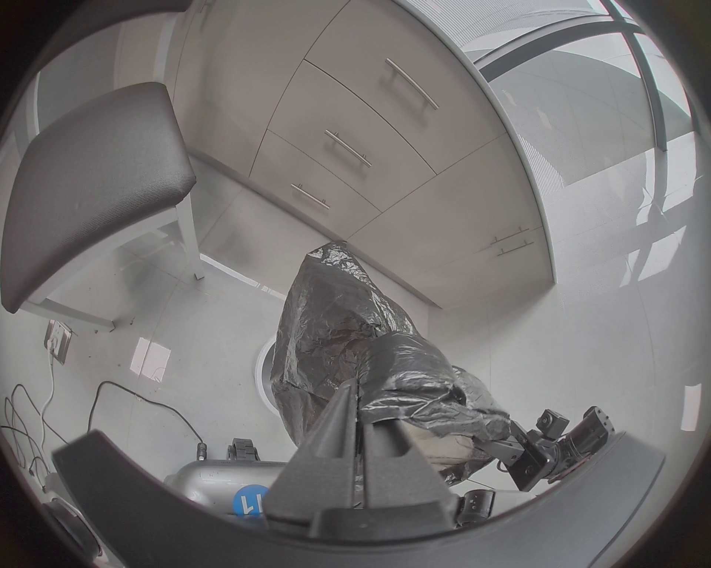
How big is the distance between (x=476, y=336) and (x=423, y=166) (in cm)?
88.4

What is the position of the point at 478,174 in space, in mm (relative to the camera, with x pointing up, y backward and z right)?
(302, -427, 339)

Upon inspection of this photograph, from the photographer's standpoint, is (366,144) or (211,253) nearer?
(366,144)

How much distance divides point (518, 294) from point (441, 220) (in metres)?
0.63

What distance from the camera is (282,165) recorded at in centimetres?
52.9

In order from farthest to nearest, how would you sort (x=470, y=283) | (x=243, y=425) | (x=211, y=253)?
(x=470, y=283)
(x=211, y=253)
(x=243, y=425)

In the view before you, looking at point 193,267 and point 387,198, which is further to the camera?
point 387,198

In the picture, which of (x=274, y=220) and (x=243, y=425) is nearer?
(x=243, y=425)

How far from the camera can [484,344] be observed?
850 mm

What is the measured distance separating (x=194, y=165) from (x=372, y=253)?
0.86 metres

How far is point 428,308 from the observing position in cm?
125.6

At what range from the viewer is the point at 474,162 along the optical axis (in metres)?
0.40

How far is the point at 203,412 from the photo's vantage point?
0.41 m

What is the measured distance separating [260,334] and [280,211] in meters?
0.52

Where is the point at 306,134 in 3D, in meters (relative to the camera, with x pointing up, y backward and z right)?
(0.409, -0.433, -0.134)

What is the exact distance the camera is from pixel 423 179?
0.49 metres

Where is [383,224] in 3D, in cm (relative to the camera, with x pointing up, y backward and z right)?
(21.8, -67.9, 10.1)

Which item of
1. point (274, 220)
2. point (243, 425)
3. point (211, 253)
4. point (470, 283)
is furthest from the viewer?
point (470, 283)

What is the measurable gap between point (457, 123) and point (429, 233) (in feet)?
1.27

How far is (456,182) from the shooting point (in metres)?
0.47

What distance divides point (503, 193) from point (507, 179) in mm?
52

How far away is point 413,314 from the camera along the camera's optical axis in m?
1.13

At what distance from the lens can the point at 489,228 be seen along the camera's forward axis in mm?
570
